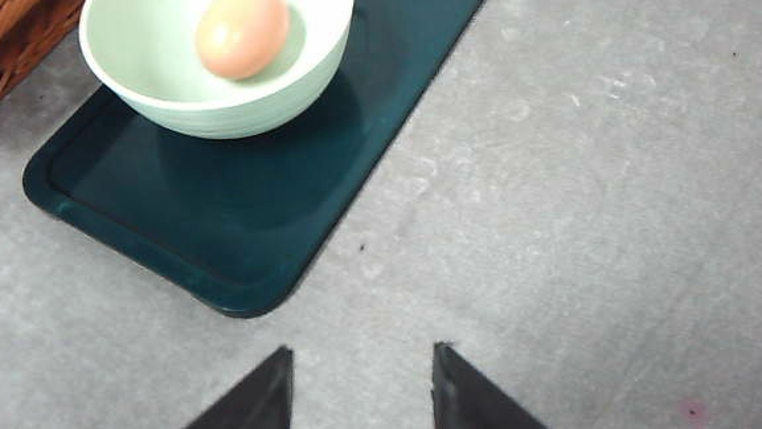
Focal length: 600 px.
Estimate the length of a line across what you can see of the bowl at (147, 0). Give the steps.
Real size ≈ 12.5 cm
Opposite edges: (80, 26), (348, 26)
Size in pixels = 348 - 80 = 268 px
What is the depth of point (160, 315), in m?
0.283
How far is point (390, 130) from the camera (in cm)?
31.9
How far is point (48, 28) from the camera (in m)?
0.354
